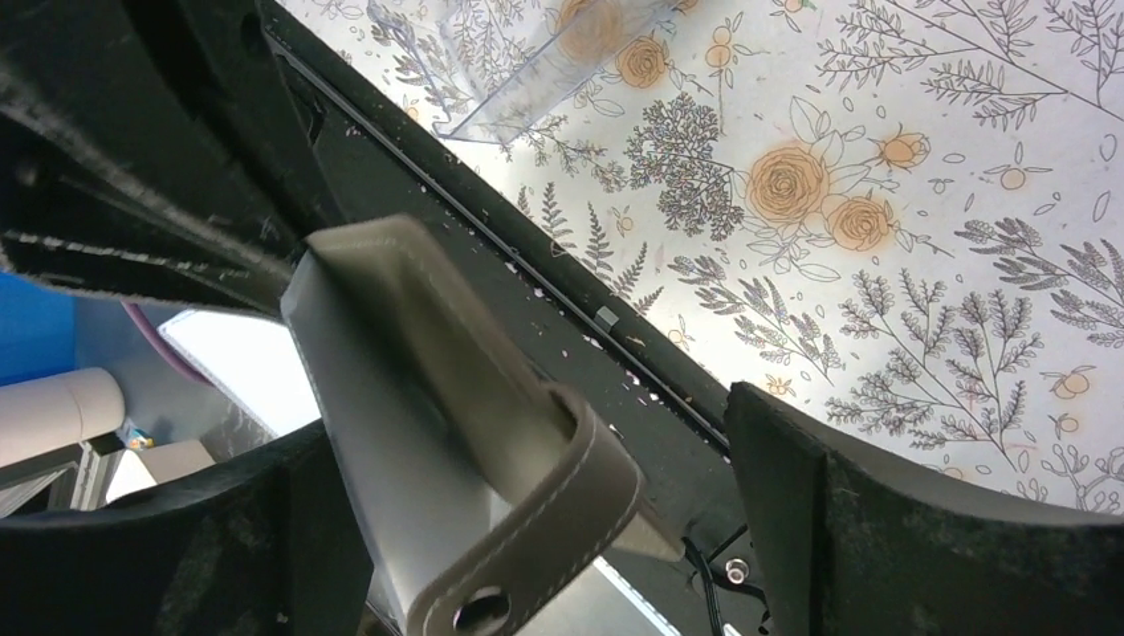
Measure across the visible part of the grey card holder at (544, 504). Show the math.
True span ~ 7.1 cm
Edge pixels: (372, 221), (547, 600)
Span in pixels = sqrt((547 - 372)**2 + (600 - 221)**2) = 417 px
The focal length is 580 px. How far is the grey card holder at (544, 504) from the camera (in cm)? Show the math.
Depth = focal length * true span / span in pixels = 580 * 7.1 / 417 = 9.9 cm
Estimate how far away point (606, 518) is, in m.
0.095
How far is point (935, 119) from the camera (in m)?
0.267
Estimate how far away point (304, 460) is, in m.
0.094
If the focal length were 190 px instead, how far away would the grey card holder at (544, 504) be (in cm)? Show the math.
Depth = focal length * true span / span in pixels = 190 * 7.1 / 417 = 3.2 cm
